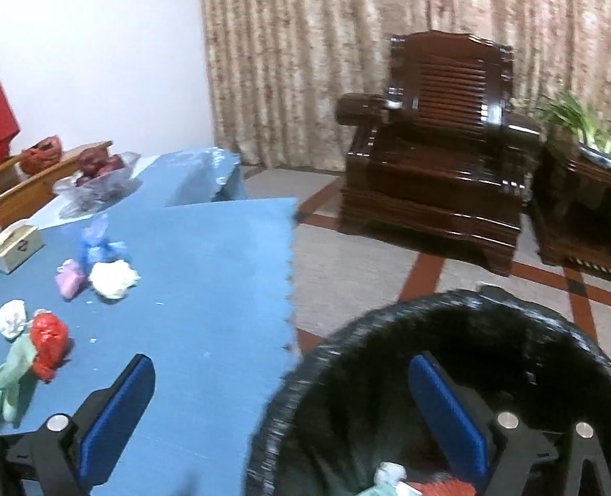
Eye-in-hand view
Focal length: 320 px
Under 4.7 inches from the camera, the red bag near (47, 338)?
No
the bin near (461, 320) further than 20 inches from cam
No
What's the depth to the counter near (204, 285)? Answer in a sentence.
That's 15.1 inches.
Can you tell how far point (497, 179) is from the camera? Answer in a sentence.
The camera is 42.2 inches from point (497, 179).
